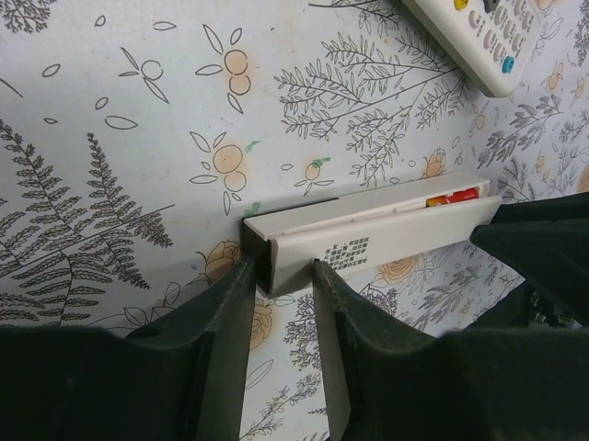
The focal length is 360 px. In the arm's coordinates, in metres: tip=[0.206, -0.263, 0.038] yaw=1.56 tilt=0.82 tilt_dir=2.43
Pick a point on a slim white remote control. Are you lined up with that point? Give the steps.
Slim white remote control: pixel (490, 36)
Going straight down, the gripper lands at: (283, 267)
Gap right in the picture ≈ 0.111 m
Gap up in the picture ≈ 0.098 m
Picture right, in the arm's axes = (cos(yaw), sin(yaw)) = (cos(1.56), sin(1.56)) = (0.011, 1.000)
Picture up, in the arm's axes = (-sin(yaw), cos(yaw)) = (-1.000, 0.011)
Move = gap right × picture right + gap up × picture up = 0.111 × (0.011, 1.000) + 0.098 × (-1.000, 0.011) = (-0.097, 0.112) m
Goal = tip + move = (0.206, -0.263) + (-0.097, 0.112) = (0.109, -0.151) m
Length of the move = √((-0.097)² + 0.112²) = 0.148 m
Lined up (within 0.02 m)? 0.148 ≥ 0.02, so no
